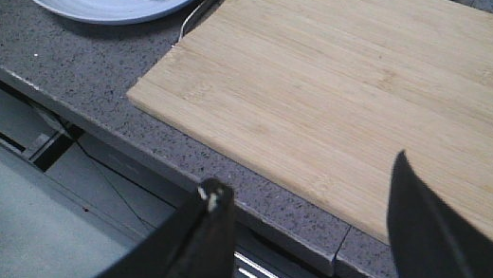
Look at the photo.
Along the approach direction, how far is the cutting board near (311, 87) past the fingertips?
26.5 centimeters.
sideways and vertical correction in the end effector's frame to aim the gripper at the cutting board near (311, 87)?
Right by 0.6 centimeters, then down by 7.1 centimeters.
